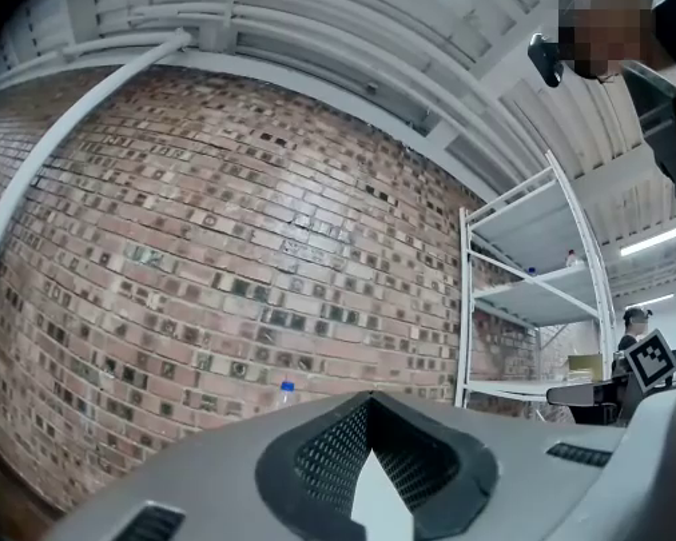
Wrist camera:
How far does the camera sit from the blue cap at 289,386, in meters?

0.430 meters

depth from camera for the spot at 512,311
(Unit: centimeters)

93.7 centimeters

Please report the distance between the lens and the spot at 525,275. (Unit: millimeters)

581 millimeters

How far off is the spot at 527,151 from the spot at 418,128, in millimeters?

933 millimeters

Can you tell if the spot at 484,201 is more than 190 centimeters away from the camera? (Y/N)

N

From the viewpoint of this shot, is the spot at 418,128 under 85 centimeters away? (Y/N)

N

